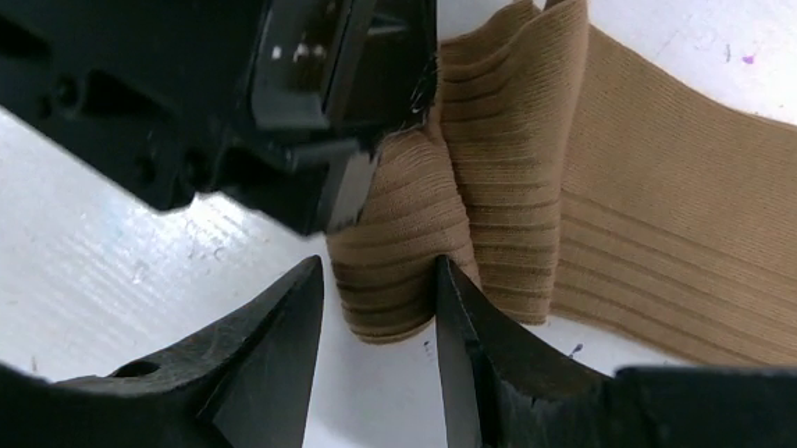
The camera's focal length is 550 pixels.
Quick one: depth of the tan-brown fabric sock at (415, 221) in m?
Maybe 0.142 m.

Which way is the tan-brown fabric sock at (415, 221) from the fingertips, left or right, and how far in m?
From here, 0.010 m to the right.

